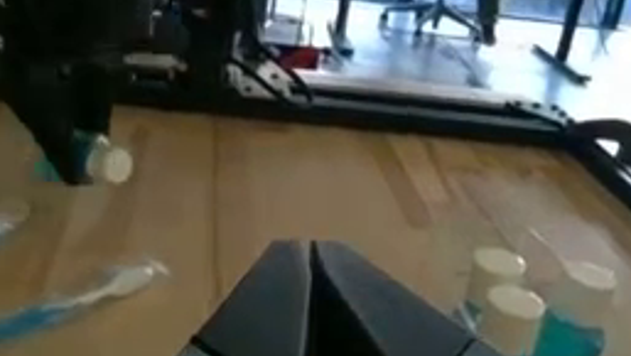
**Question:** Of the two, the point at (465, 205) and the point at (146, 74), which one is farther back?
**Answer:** point at (146, 74)

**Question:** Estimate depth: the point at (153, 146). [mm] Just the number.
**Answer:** 658

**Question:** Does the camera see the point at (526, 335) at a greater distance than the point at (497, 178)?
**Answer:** nope

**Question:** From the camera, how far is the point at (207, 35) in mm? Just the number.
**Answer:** 730

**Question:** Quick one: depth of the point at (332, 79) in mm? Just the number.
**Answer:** 862

